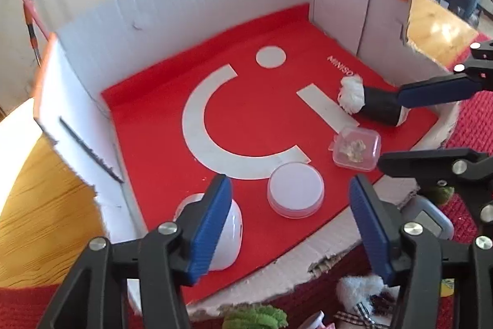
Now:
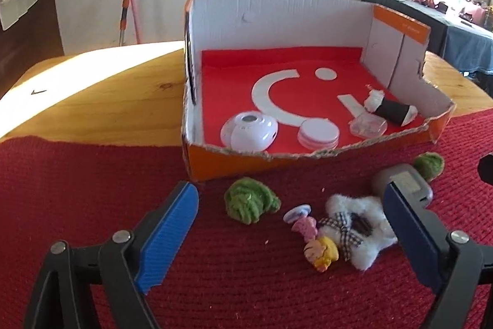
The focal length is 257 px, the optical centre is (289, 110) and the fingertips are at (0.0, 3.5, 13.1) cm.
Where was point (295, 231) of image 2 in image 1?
out of view
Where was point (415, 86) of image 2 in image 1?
[399, 55]
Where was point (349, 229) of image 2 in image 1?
[373, 320]
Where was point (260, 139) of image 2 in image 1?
[229, 247]
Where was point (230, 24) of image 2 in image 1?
[120, 42]
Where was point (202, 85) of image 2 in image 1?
[120, 142]
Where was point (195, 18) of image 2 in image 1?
[71, 56]
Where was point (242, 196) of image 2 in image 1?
out of view
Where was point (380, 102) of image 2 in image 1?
[362, 100]
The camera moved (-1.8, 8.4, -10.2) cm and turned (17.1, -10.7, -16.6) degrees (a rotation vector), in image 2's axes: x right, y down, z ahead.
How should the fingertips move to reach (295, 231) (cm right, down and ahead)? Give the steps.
Same point in image 1: out of view, so can't triangulate
Estimated depth ≈ 17.2 cm
Right of the camera ≈ 0.4 cm
Down from the camera ≈ 8.8 cm
From the fingertips = (right, down, depth) - fingertips = (0.4, 8.8, 17.2) - (0.0, 3.5, 13.1) = (0.4, 5.3, 4.1) cm
Between the fingers? no
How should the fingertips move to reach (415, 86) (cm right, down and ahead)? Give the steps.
Same point in image 1: (399, 55)
Lens distortion: noticeable, but triangulation still works here
Corrected for the turn = (399, 55) rotated by (-17.1, 10.7, 16.6) degrees = (462, 175)
Disparity in y = 175 - 86 = 89 px
Pixels from centre = 175 - 110 = 65 px
Depth = (focal length · move down - pixels from centre · move ahead) / disparity = (257 · 8.4 - 65 · (-10.2)) / 89 = (2158.8 - (-663)) / 89 = 2821.8 / 89 = 31.7 cm
Right of the camera ≈ 17.0 cm
Down from the camera ≈ -3.3 cm
From the fingertips = (right, down, depth) - fingertips = (17.0, -3.3, 31.7) - (0.0, 3.5, 13.1) = (17.0, -6.8, 18.6) cm
Between the fingers? no
